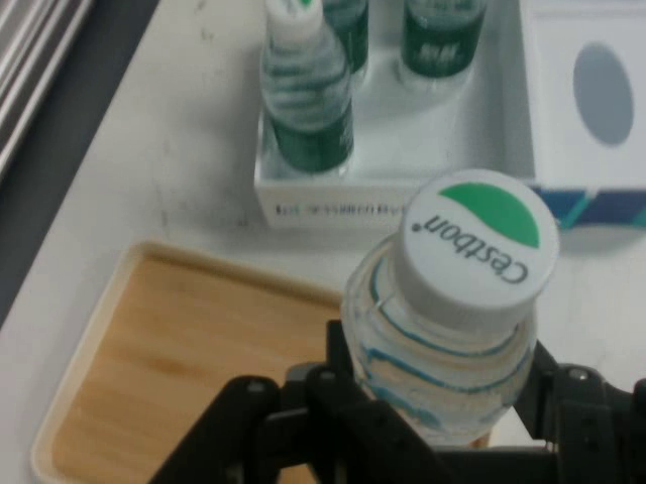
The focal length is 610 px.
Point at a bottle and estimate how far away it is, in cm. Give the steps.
Pixel: (304, 70)
Edges: (262, 89), (349, 85)
Span in pixels = √((349 - 262)² + (89 - 85)²) = 87 px
Actual span ≈ 5.7 cm
Depth = focal length × actual span / span in pixels = 610 × 5.7 / 87 = 40.0 cm
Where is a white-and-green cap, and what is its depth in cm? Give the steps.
Pixel: (474, 252)
Edges: (438, 323), (510, 178)
Span in pixels = √((510 - 438)² + (323 - 178)²) = 162 px
Actual span ≈ 3.5 cm
Depth = focal length × actual span / span in pixels = 610 × 3.5 / 162 = 13.2 cm
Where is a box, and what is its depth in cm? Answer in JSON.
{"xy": [526, 120], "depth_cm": 43.2}
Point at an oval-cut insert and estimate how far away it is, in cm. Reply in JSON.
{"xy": [602, 83], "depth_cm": 43.6}
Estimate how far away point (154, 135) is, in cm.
53.3
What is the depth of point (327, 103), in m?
0.394
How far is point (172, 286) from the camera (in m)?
0.477
